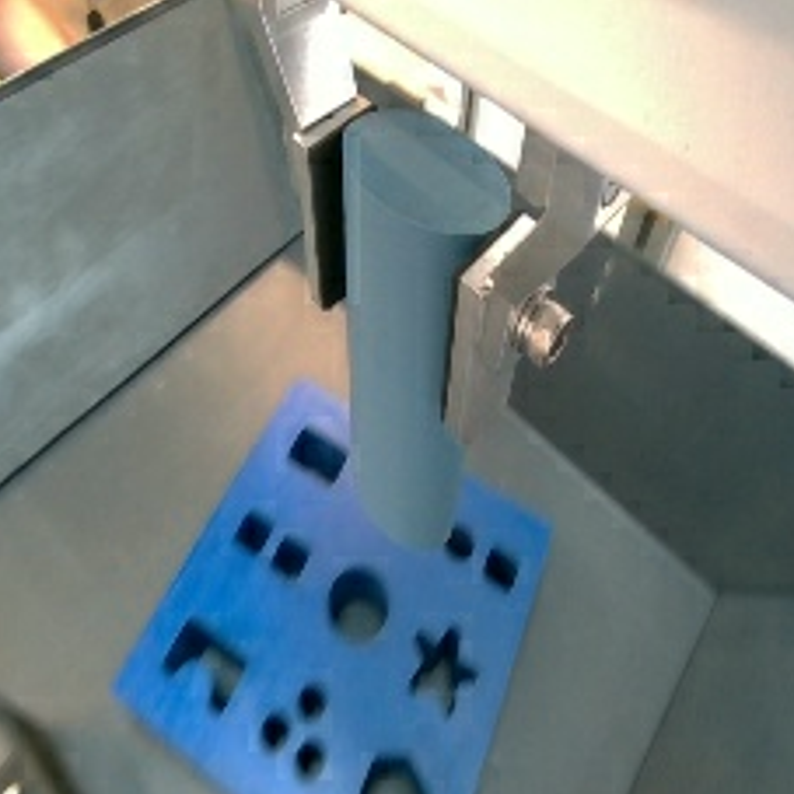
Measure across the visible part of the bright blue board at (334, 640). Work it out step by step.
Physical span ≈ 22.9 cm
Opposite edges: (190, 554), (493, 735)
Apparent span = √((493 - 190)² + (735 - 554)²) = 353 px
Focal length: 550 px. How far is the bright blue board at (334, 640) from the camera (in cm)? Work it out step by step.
Depth = focal length · physical span / apparent span = 550 · 22.9 / 353 = 35.7 cm
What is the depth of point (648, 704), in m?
0.40
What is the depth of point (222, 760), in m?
0.34
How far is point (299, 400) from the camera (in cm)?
45.8
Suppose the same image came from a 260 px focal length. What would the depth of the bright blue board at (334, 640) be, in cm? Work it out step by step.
Depth = focal length · physical span / apparent span = 260 · 22.9 / 353 = 16.9 cm
